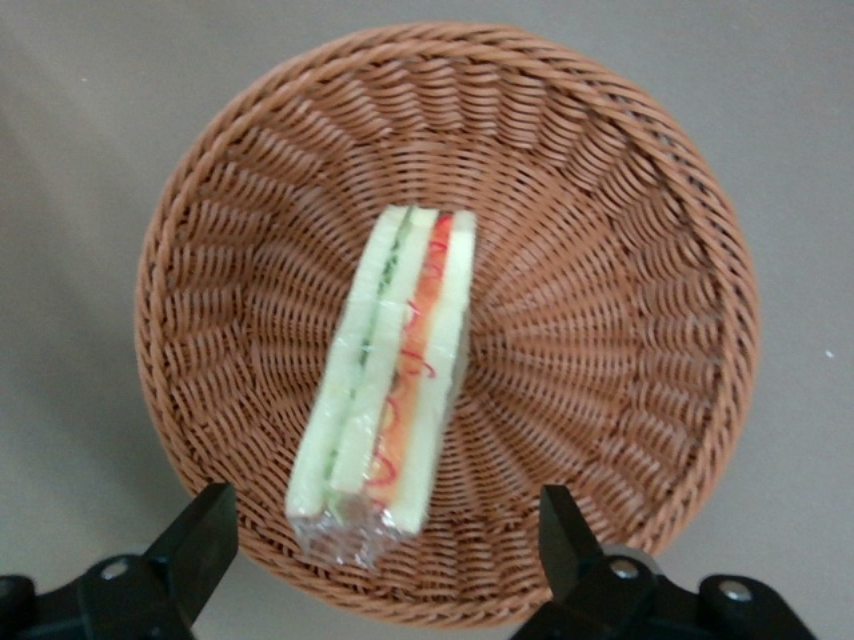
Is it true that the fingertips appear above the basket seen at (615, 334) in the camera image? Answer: No.
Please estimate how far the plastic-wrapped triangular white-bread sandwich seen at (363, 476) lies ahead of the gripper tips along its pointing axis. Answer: 0.7 inches.
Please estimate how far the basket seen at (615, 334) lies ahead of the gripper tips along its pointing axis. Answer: 4.5 inches.
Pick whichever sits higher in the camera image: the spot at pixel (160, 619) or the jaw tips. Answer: The jaw tips.
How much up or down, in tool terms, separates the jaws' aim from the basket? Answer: Up 1.2 inches.
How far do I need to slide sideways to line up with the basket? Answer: Right 4.3 inches.
